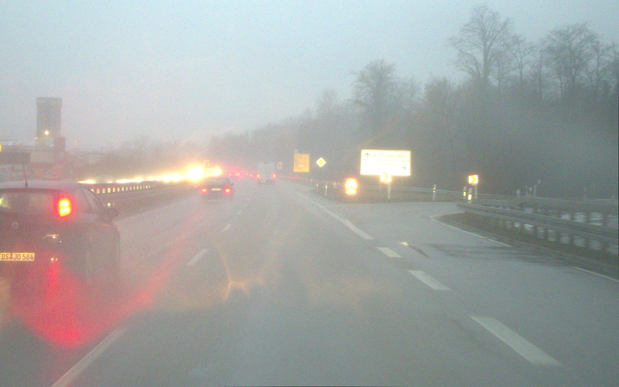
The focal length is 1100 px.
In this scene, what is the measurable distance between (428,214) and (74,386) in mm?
59332

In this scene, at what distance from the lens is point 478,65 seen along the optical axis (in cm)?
6609

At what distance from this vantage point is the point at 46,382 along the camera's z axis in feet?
26.4

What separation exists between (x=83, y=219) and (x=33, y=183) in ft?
2.53

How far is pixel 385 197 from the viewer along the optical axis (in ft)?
208

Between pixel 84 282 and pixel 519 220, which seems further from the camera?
pixel 519 220

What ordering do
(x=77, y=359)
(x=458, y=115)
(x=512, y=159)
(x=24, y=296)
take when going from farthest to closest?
1. (x=512, y=159)
2. (x=458, y=115)
3. (x=24, y=296)
4. (x=77, y=359)

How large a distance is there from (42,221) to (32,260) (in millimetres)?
469

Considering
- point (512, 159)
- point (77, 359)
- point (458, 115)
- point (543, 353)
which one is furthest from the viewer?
point (512, 159)

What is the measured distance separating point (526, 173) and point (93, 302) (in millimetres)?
60988

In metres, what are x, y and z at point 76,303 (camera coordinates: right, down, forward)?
(-2.61, 1.28, 12.48)

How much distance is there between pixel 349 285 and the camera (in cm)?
6700

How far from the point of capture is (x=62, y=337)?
33.5 ft

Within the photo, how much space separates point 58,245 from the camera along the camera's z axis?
1254cm

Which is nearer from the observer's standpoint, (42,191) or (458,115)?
(42,191)

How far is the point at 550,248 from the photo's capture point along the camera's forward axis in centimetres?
2511

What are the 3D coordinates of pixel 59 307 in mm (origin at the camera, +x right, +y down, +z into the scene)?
(-2803, 1329, 12505)

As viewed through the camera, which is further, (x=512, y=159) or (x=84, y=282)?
(x=512, y=159)

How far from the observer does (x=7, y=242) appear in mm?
12425

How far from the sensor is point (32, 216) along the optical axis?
41.2 feet

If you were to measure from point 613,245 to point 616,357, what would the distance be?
43.7ft

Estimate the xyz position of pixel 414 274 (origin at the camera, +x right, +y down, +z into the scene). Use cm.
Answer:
(647, 511, 6661)

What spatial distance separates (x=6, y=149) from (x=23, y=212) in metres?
0.73
